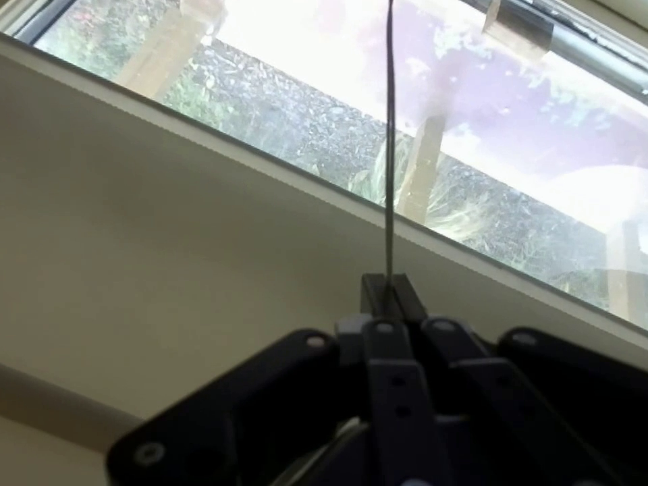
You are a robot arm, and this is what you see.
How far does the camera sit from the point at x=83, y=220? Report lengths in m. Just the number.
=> 0.302
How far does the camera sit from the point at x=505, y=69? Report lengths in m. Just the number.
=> 0.759
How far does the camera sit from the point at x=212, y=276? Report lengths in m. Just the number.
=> 0.318
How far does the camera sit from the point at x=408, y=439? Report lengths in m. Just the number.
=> 0.081
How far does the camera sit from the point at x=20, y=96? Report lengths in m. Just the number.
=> 0.331
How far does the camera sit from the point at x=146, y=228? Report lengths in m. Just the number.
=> 0.315
